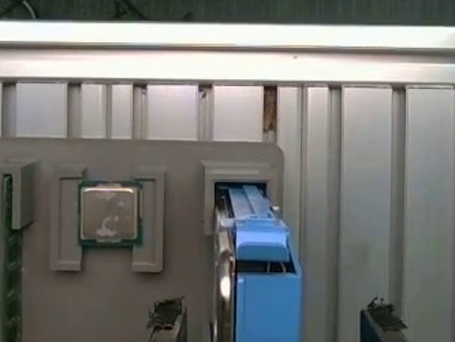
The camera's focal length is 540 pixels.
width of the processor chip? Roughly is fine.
~3 centimeters
